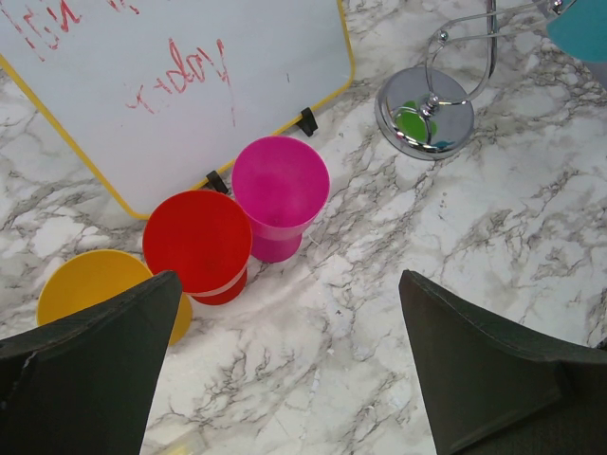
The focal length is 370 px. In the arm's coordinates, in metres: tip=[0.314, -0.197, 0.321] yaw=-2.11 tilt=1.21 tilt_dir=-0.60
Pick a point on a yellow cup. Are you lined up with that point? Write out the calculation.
Yellow cup: pixel (93, 277)
Spot straight below the gripper: (263, 331)
Gap right in the image: about -0.142 m
Gap up in the image: about 0.031 m
Image right, in the arm's axes = (cos(yaw), sin(yaw)) = (cos(-2.11), sin(-2.11)) = (-0.513, -0.858)
Image up, in the arm's axes = (-sin(yaw), cos(yaw)) = (0.858, -0.513)
Move = gap right * image right + gap up * image up = -0.142 * (-0.513, -0.858) + 0.031 * (0.858, -0.513) = (0.099, 0.106) m
Goal = tip + move = (0.314, -0.197) + (0.099, 0.106) = (0.413, -0.091) m
Length of the move = sqrt(0.099^2 + 0.106^2) = 0.145 m
Lined up (within 0.02 m)? 0.145 >= 0.02, so no
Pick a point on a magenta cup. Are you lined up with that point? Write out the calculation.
Magenta cup: pixel (281, 184)
Spot straight below the gripper: (263, 331)
Gap right in the image: about 0.010 m
Gap up in the image: about 0.141 m
Image right, in the arm's axes = (cos(yaw), sin(yaw)) = (cos(-2.11), sin(-2.11)) = (-0.513, -0.858)
Image up, in the arm's axes = (-sin(yaw), cos(yaw)) = (0.858, -0.513)
Move = gap right * image right + gap up * image up = 0.010 * (-0.513, -0.858) + 0.141 * (0.858, -0.513) = (0.116, -0.081) m
Goal = tip + move = (0.314, -0.197) + (0.116, -0.081) = (0.430, -0.278) m
Length of the move = sqrt(0.116^2 + (-0.081)^2) = 0.141 m
Lined up (within 0.02 m)? 0.141 >= 0.02, so no
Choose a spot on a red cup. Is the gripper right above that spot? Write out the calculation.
Red cup: pixel (196, 234)
Spot straight below the gripper: (263, 331)
Gap right in the image: about -0.068 m
Gap up in the image: about 0.079 m
Image right, in the arm's axes = (cos(yaw), sin(yaw)) = (cos(-2.11), sin(-2.11)) = (-0.513, -0.858)
Image up, in the arm's axes = (-sin(yaw), cos(yaw)) = (0.858, -0.513)
Move = gap right * image right + gap up * image up = -0.068 * (-0.513, -0.858) + 0.079 * (0.858, -0.513) = (0.103, 0.018) m
Goal = tip + move = (0.314, -0.197) + (0.103, 0.018) = (0.417, -0.179) m
Length of the move = sqrt(0.103^2 + 0.018^2) = 0.105 m
Lined up (within 0.02 m)? 0.105 >= 0.02, so no
